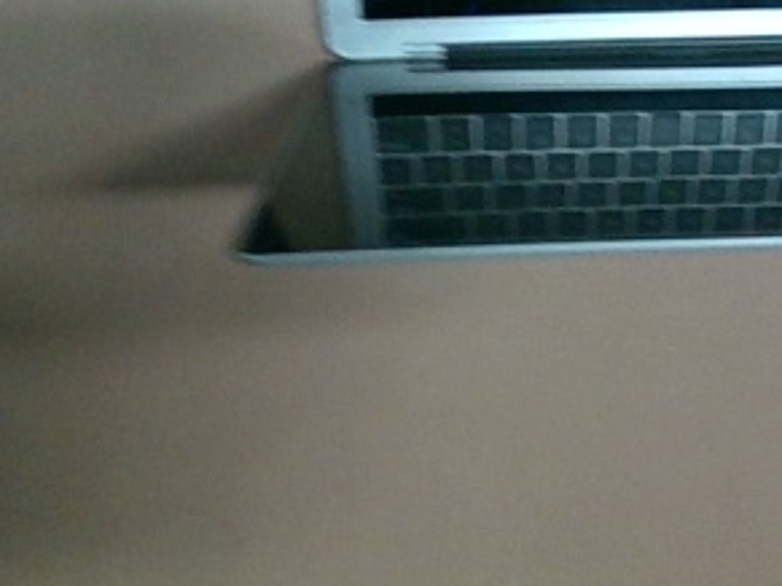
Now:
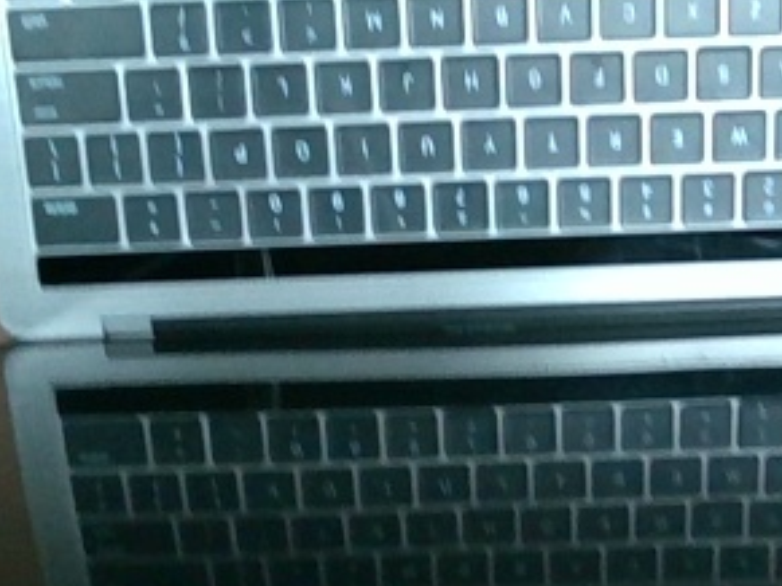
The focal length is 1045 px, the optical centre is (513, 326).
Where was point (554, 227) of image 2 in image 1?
out of view
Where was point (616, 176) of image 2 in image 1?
out of view
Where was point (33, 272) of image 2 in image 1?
[356, 9]
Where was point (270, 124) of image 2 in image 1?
out of view
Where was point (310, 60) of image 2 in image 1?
out of view
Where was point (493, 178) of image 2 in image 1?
out of view
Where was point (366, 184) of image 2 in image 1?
out of view
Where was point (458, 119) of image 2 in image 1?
out of view
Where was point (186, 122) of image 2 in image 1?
out of view
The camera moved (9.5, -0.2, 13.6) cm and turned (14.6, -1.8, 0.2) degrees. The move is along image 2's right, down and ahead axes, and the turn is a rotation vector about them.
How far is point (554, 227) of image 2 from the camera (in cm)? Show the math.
In image 1: out of view, so can't triangulate
Estimated depth ≈ 31.9 cm
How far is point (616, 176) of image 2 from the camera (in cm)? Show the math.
In image 1: out of view, so can't triangulate
Estimated depth ≈ 31.7 cm
